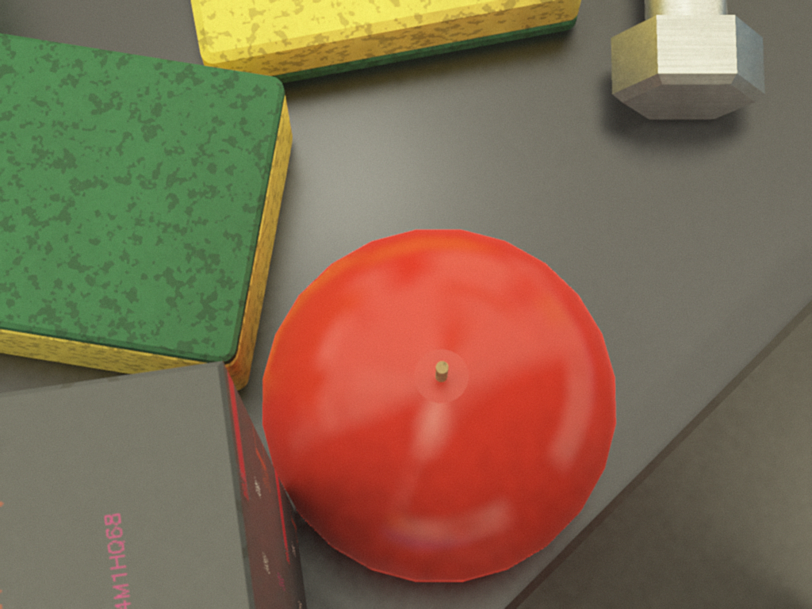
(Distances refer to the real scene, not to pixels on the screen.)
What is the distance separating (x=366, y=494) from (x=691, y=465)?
0.298 feet

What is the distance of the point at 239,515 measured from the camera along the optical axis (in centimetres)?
29.4

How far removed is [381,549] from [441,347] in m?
0.045

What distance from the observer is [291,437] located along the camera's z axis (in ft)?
1.424

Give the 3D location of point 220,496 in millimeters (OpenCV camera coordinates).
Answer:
(-26, 27, 295)

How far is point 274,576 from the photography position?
357 millimetres

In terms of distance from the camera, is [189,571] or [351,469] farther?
[351,469]

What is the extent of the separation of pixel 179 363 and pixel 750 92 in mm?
147

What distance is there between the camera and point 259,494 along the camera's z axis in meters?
0.347

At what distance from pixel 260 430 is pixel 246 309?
0.040m

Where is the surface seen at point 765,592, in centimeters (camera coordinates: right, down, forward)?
(8.2, 6.5, 47.2)

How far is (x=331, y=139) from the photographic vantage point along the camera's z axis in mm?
505

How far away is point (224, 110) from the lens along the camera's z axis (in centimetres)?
46.4

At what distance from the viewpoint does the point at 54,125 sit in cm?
46.4

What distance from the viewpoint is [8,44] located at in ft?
1.534

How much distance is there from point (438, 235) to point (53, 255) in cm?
8.6

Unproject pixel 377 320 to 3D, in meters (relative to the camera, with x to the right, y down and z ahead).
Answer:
(-0.006, 0.003, 0.426)

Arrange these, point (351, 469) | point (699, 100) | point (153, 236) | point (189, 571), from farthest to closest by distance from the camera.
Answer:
point (699, 100) > point (153, 236) > point (351, 469) > point (189, 571)

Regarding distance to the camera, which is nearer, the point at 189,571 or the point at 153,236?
the point at 189,571

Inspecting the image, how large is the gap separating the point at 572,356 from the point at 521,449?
0.077 feet

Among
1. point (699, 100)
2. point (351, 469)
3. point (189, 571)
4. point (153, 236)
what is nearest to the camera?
point (189, 571)

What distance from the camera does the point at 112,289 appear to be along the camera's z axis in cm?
45.6
